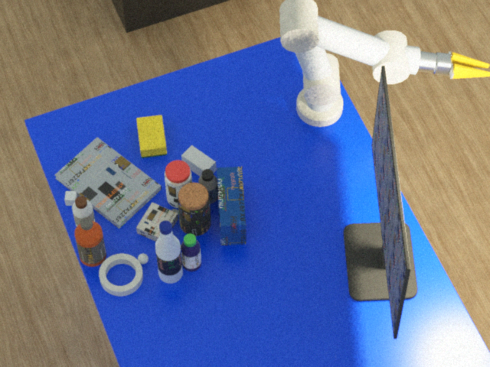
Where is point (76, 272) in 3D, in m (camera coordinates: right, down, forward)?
(-0.525, 0.279, 4.307)

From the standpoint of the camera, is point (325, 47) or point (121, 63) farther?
point (121, 63)

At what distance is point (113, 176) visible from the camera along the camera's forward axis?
3.57 meters

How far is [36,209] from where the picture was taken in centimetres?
443.1

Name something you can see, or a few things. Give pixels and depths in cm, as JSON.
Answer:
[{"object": "jar", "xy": [194, 209], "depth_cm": 338.2}, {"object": "monitor", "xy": [386, 239], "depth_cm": 326.2}]

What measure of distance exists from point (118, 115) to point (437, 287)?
3.185ft

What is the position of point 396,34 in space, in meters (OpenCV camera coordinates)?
(0.388, -0.383, 3.523)

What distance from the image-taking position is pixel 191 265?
341.4 cm

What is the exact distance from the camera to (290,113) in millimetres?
3696

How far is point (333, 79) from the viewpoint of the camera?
3.54 m

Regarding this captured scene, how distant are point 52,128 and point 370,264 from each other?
93.0 cm

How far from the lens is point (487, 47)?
4.77m

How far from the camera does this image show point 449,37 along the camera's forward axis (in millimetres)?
4793

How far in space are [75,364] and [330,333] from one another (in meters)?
1.08

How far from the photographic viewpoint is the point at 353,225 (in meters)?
3.50

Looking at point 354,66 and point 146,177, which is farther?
point 354,66

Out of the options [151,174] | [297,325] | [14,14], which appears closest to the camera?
[297,325]

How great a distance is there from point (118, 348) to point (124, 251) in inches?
10.61
